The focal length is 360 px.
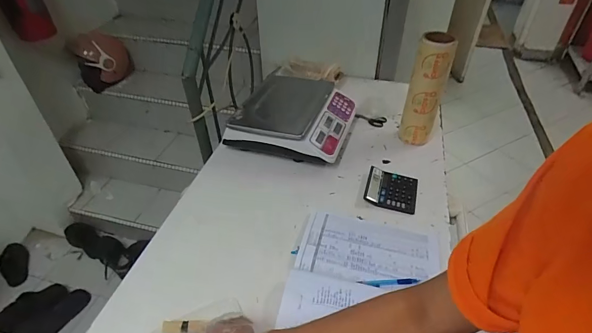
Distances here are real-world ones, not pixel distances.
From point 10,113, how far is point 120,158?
45.1 centimetres

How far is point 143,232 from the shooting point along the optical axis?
1666mm

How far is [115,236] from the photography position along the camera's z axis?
172.0 centimetres

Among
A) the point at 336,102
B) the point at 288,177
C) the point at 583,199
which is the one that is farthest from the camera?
the point at 336,102

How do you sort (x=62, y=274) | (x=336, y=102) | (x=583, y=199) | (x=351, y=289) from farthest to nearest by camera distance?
(x=62, y=274) → (x=336, y=102) → (x=351, y=289) → (x=583, y=199)

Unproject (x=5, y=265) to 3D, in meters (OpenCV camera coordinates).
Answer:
(-1.274, 0.433, 1.568)

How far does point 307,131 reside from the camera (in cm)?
97.0

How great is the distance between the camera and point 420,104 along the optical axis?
3.334ft

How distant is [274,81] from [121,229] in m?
1.121

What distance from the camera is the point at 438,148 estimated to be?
3.600ft

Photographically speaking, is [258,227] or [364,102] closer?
[258,227]

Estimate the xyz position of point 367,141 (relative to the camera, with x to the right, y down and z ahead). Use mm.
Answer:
(220, -77, 1099)

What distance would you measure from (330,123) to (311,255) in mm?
430

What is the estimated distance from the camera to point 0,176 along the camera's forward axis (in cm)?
156.1

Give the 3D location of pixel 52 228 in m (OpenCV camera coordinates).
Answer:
(-1.221, 0.311, 1.796)

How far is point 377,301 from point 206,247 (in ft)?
1.476

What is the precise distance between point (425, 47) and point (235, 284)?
2.459 feet

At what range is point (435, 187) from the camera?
0.944 m

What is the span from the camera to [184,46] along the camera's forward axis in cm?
171.3

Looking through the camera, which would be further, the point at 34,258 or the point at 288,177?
the point at 34,258

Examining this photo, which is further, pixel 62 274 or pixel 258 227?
pixel 62 274

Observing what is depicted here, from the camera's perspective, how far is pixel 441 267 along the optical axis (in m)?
0.746

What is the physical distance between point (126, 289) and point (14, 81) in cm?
112.7
